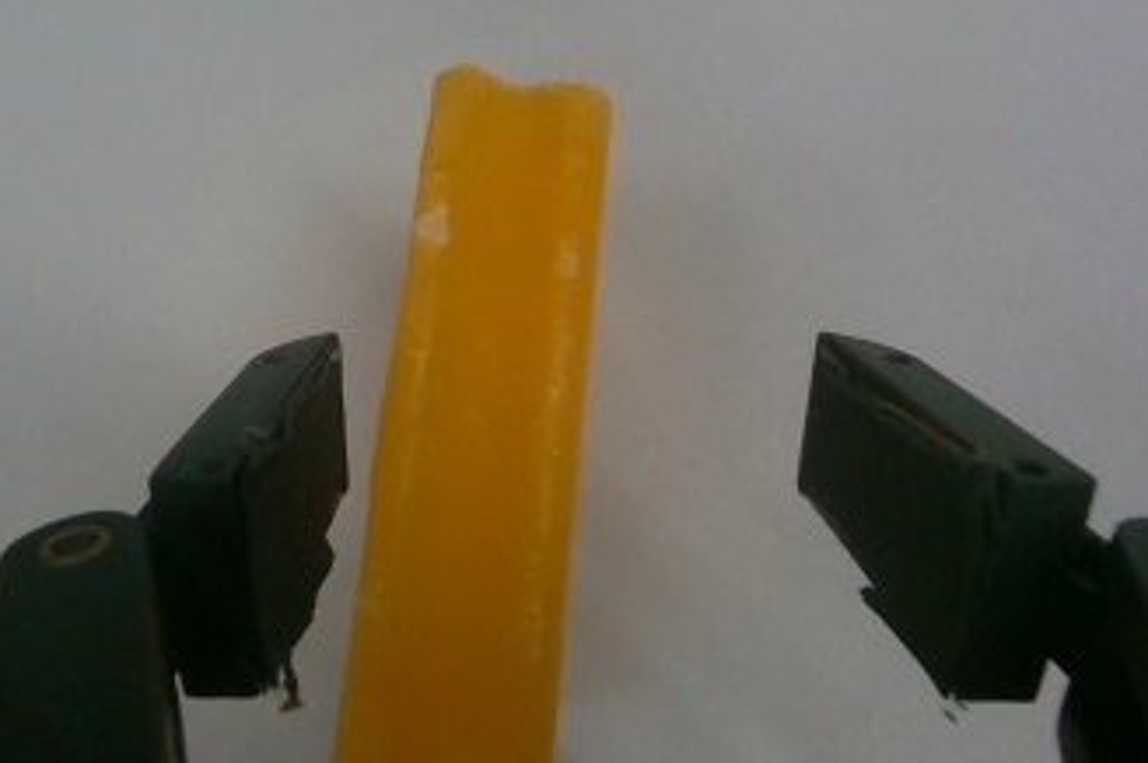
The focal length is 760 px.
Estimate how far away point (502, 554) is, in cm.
10.2
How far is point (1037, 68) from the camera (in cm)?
19.5
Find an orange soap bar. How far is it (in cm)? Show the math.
Location: (456, 631)
Endpoints: (383, 412), (578, 430)
Size in pixels = sqrt((578 - 383)^2 + (430 - 412)^2) = 196 px
Physical size ≈ 2.8 cm
Depth = focal length * physical size / size in pixels = 760 * 2.8 / 196 = 10.9 cm
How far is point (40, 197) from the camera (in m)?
0.183
